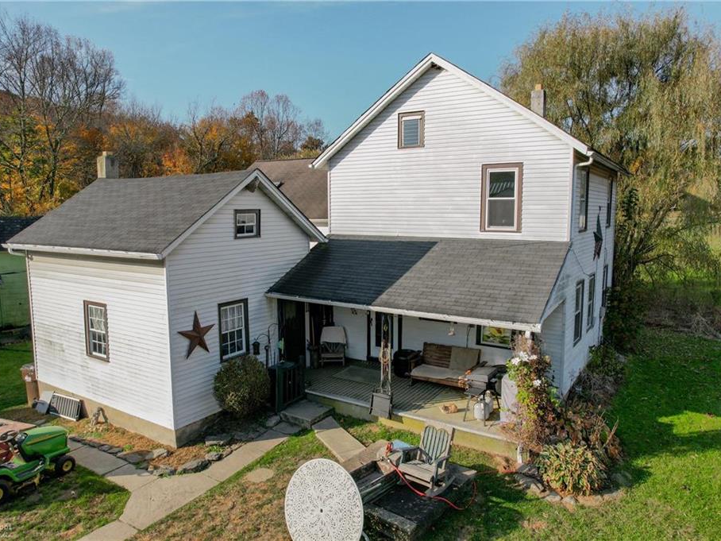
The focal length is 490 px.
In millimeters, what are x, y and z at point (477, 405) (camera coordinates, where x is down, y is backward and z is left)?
(2938, -10709, -2547)

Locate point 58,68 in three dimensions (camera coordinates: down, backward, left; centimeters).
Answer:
(-1446, -3504, 2167)

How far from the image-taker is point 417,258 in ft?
43.2

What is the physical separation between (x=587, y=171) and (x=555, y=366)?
18.1ft

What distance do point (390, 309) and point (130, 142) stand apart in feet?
115

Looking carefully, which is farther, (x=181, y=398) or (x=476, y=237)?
(x=476, y=237)

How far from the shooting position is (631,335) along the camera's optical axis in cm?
1728

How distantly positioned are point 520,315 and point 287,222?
6.79m

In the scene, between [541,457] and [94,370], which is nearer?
[541,457]

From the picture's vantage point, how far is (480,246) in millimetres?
13011

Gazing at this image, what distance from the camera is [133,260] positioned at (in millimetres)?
10670

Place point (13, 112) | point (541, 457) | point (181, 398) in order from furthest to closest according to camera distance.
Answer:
1. point (13, 112)
2. point (181, 398)
3. point (541, 457)

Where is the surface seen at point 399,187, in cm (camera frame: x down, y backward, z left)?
(-247, -1457, -114)

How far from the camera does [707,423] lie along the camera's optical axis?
11.9 meters

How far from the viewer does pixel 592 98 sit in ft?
75.6

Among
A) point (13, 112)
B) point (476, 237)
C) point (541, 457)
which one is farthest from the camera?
point (13, 112)

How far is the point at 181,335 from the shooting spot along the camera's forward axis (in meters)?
10.6

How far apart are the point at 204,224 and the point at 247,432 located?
4840mm

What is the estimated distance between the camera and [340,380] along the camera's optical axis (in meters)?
13.3

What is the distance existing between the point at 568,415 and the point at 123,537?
8.21 m

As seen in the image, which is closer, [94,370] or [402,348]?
[94,370]

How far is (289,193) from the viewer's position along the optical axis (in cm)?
2193

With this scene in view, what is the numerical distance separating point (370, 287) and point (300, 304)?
2959 mm
